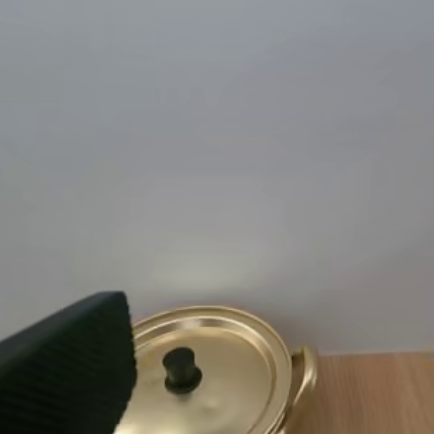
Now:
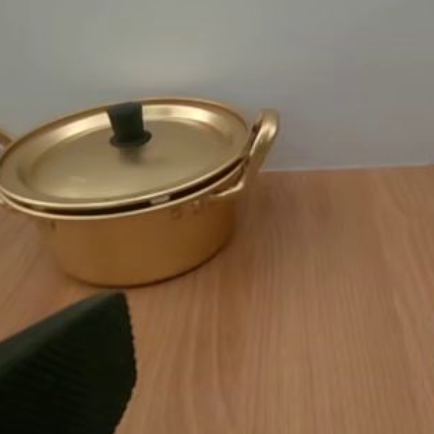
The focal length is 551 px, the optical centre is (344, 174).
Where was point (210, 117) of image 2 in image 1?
[251, 337]
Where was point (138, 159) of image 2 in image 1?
[191, 409]
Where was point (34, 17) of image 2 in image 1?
[89, 242]
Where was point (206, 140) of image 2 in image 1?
[250, 376]
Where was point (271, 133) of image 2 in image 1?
[313, 381]
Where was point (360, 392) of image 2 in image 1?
out of view
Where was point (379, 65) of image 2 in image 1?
[405, 273]
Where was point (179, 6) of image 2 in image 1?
[222, 232]
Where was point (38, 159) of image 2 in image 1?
hidden
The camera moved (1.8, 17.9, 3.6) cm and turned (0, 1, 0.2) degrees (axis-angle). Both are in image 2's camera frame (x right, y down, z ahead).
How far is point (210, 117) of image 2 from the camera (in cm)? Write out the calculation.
Match in image 1: (251, 337)
Lens distortion: small
With the camera's turn undone = (251, 337) rotated by (0, -1, -0.2) degrees = (242, 338)
Disparity in y = 338 - 117 = 221 px
Pixels from centre = 338 - 174 = 164 px
Depth = (focal length · move down - pixels from centre · move ahead) / disparity = (551 · 17.9 - 164 · 3.6) / 221 = (9862.9 - 590.4) / 221 = 9272.5 / 221 = 42.0 cm
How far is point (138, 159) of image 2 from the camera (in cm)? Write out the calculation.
Match in image 1: (191, 409)
Lens distortion: small
With the camera's turn undone = (191, 409) rotated by (0, -1, -0.2) degrees = (181, 411)
Disparity in y = 411 - 159 = 252 px
Pixels from centre = 411 - 174 = 237 px
Depth = (focal length · move down - pixels from centre · move ahead) / disparity = (551 · 17.9 - 237 · 3.6) / 252 = (9862.9 - 853.2) / 252 = 9009.7 / 252 = 35.8 cm
